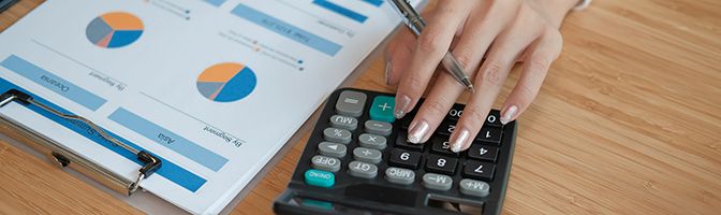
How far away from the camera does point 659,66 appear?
76 cm

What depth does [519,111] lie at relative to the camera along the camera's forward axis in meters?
0.69

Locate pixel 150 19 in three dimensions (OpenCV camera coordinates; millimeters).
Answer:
(-195, -81, 823)

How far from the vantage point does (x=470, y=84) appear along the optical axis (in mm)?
719

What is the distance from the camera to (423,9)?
84 cm

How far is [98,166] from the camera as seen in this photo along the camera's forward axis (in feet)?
2.21

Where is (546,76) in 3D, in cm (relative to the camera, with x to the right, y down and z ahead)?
(16, -3, 76)

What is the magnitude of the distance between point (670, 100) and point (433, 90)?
20 cm

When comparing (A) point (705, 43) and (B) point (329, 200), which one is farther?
(A) point (705, 43)

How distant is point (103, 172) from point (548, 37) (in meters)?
0.38

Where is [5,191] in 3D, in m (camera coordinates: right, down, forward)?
(-0.27, 0.06, 0.67)

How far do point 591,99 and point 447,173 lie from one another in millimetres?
170

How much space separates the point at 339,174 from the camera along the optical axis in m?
0.64

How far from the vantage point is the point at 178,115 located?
2.37ft

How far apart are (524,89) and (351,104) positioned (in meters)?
0.14

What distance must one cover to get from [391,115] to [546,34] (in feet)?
0.54

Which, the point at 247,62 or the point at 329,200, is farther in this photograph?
the point at 247,62

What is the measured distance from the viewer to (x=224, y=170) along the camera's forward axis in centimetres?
68

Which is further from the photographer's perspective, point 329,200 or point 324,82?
point 324,82

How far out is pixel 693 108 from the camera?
2.38 feet

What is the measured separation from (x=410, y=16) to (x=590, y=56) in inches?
6.4
